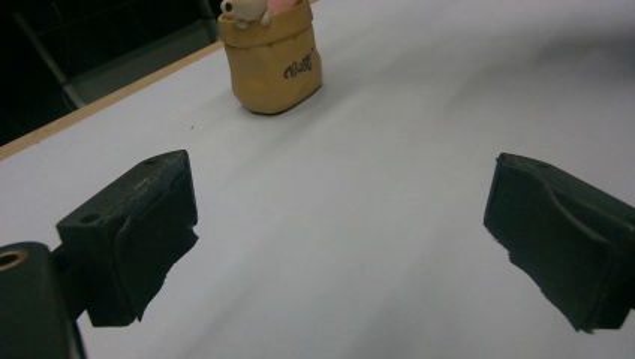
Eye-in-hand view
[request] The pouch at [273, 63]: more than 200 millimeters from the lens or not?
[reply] yes
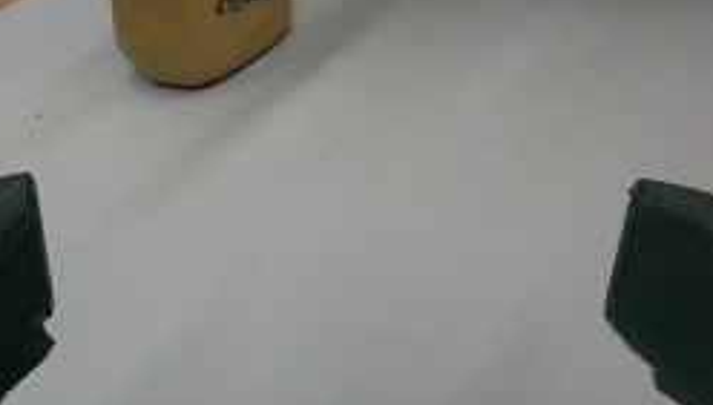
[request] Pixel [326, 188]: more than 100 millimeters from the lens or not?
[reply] yes
